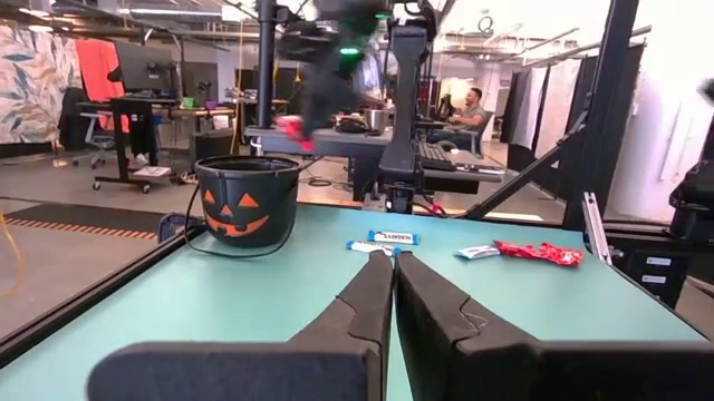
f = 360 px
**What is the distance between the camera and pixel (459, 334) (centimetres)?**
It's roughly 6.0 cm from the lens.

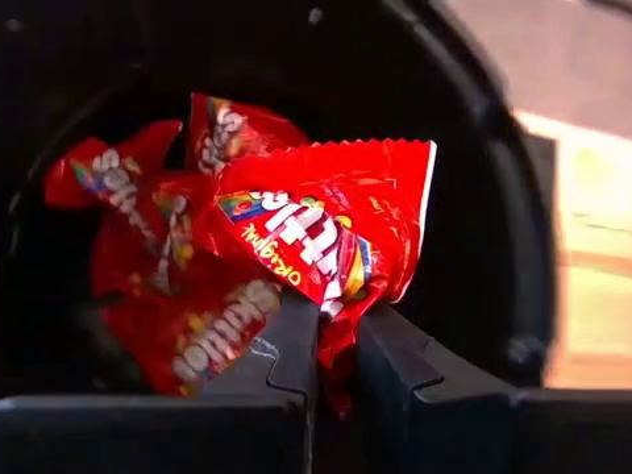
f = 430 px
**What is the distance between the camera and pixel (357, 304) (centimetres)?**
It's roughly 9.3 cm from the lens.

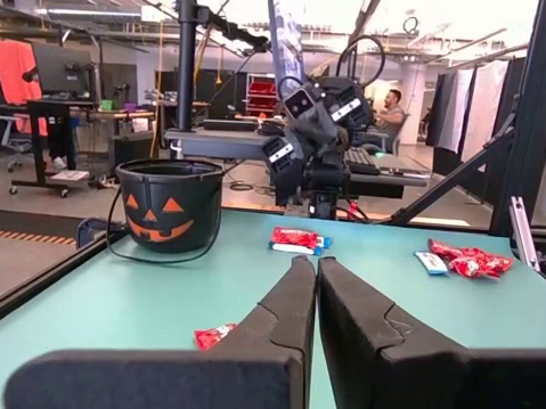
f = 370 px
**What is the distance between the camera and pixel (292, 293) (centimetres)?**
It's roughly 8.0 cm from the lens.

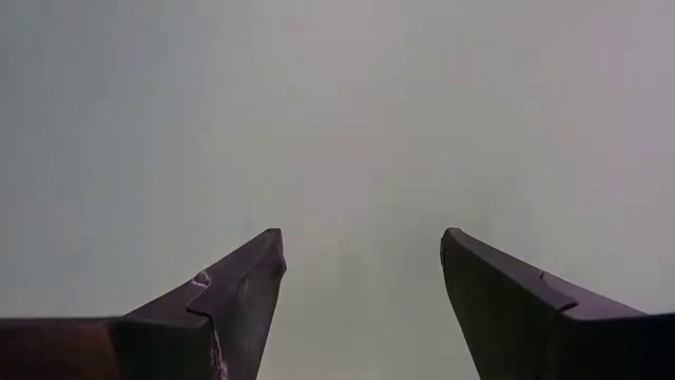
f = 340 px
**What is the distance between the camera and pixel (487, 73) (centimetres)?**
It's roughly 22.8 cm from the lens.

